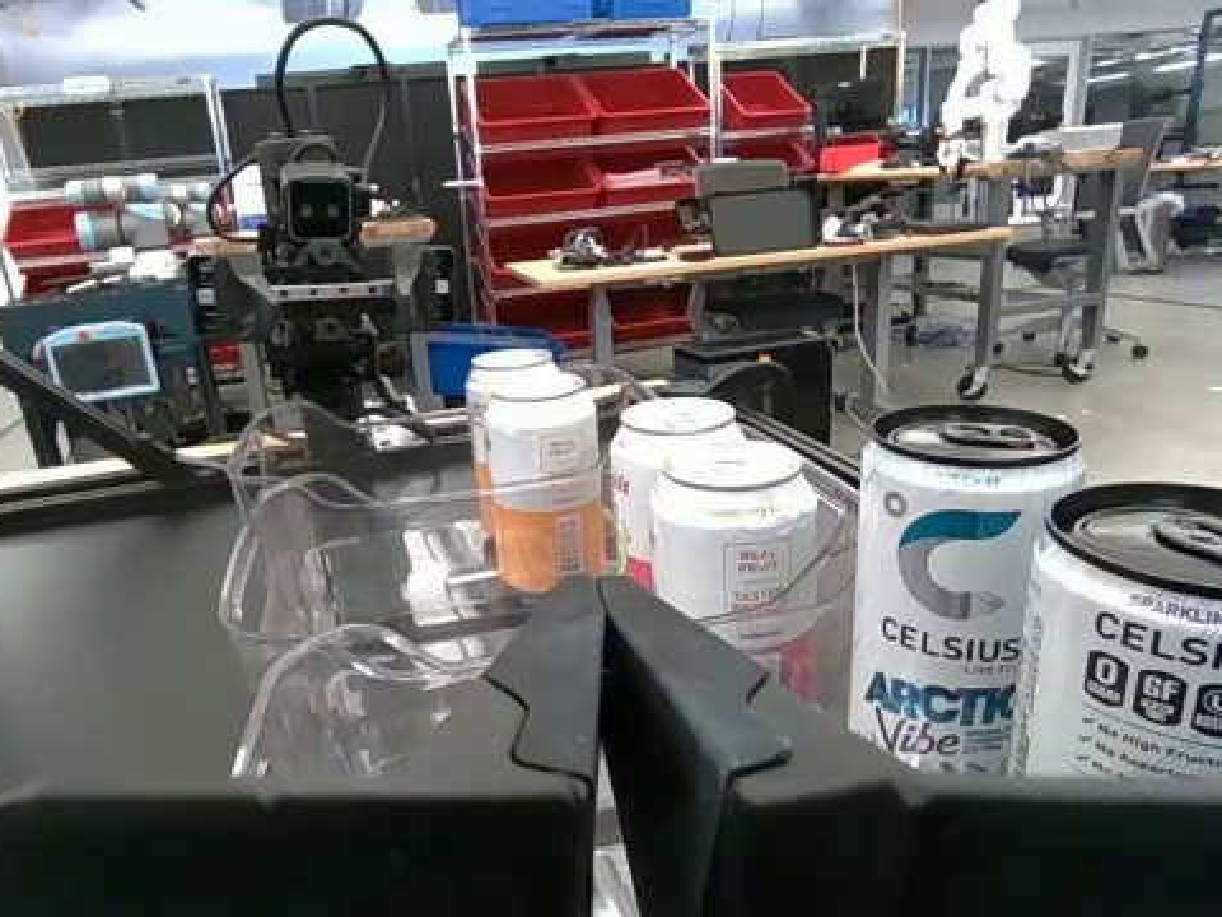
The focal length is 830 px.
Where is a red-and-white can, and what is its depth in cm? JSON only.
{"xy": [734, 497], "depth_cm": 30.2}
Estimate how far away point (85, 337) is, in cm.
240.5
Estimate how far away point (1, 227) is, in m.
3.576
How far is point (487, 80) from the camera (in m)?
3.281
